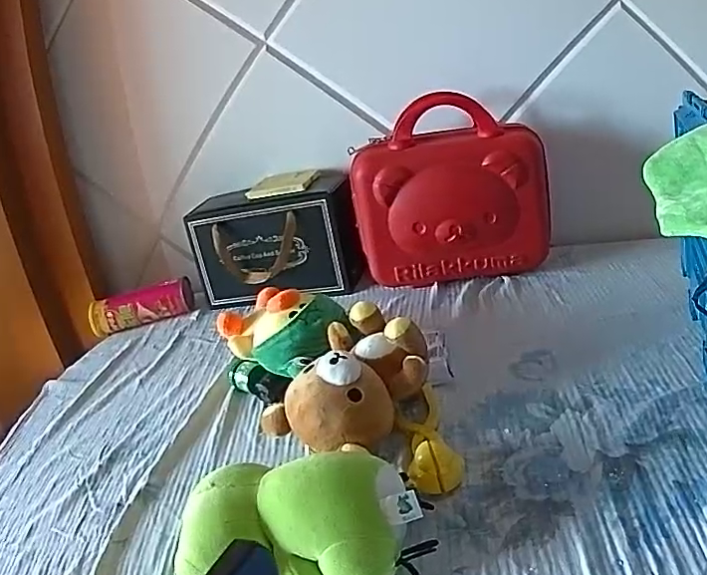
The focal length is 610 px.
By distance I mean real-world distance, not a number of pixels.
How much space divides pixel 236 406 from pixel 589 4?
825mm

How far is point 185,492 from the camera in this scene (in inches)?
26.39

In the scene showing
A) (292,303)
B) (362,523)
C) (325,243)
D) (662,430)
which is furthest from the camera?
(325,243)

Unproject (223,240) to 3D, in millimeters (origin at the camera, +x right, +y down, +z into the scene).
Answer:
(-228, -83, 1049)

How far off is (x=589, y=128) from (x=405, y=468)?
26.91 inches

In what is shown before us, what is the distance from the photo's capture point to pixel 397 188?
91.3 centimetres

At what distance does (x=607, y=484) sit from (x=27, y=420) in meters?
0.905

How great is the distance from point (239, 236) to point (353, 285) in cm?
21.6

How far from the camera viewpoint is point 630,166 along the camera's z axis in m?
0.992

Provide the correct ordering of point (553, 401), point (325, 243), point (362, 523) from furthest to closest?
1. point (325, 243)
2. point (553, 401)
3. point (362, 523)

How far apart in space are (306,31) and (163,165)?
0.372m

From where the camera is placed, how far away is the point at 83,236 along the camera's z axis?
1.162 m

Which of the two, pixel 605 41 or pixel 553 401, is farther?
pixel 605 41

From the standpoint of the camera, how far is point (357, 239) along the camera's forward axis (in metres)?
1.055

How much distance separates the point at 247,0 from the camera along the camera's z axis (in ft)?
3.257

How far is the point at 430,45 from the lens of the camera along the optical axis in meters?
0.976

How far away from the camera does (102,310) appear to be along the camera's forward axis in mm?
1116

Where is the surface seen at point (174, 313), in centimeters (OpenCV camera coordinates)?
(-33.9, 3.9, 112.0)

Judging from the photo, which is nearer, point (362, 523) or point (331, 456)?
point (362, 523)

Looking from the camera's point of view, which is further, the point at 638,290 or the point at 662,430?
the point at 638,290

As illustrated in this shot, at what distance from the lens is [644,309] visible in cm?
80.0

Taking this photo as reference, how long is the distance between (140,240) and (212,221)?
0.896 ft

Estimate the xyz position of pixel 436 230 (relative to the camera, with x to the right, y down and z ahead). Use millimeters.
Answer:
(123, -86, 918)
